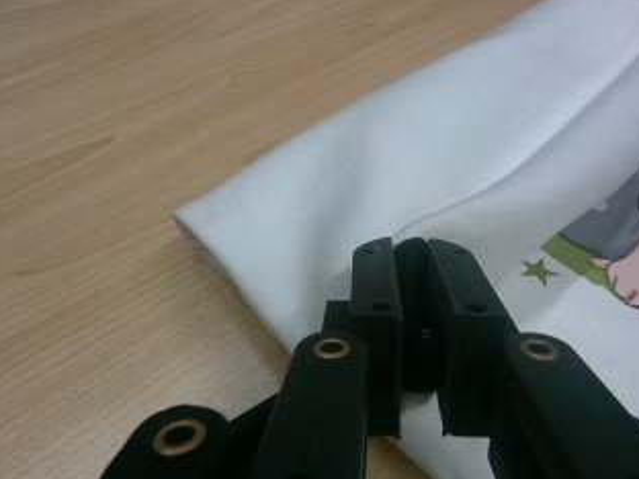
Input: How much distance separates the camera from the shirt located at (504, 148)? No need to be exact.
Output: 17 centimeters.
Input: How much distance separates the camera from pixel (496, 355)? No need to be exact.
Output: 7 centimeters.
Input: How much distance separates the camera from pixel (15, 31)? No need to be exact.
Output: 28 centimeters.
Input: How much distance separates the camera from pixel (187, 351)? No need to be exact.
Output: 14 centimeters.
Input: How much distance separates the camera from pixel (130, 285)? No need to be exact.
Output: 16 centimeters.
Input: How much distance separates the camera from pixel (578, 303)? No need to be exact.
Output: 14 centimeters.
